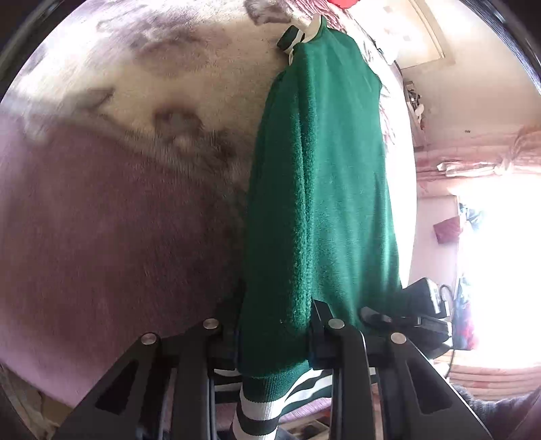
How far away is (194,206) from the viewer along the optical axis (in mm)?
173

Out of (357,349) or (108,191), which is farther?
(108,191)

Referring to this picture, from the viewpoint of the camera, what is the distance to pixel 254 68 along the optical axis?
0.212 meters

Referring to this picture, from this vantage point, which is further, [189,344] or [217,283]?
[217,283]

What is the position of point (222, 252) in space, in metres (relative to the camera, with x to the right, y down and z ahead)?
(-0.046, 0.021, 0.190)

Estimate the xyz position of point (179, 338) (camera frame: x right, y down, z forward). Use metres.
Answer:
(-0.038, 0.045, 0.071)

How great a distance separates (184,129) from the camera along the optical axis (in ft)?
0.532

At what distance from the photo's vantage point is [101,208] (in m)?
0.118

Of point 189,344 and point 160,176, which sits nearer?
point 189,344

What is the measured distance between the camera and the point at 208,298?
0.590 feet

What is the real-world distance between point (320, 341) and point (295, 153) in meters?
0.103

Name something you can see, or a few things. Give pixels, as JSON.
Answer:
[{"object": "striped cuff", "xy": [292, 37]}, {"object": "dark green fleece garment", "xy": [324, 190]}, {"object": "bright window", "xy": [497, 263]}]

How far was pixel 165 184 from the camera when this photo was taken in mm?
154

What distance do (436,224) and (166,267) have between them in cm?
169.3

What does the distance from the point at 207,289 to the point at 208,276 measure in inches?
0.49

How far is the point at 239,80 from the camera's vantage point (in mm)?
198

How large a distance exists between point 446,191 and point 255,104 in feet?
5.567

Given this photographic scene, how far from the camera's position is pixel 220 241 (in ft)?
0.622
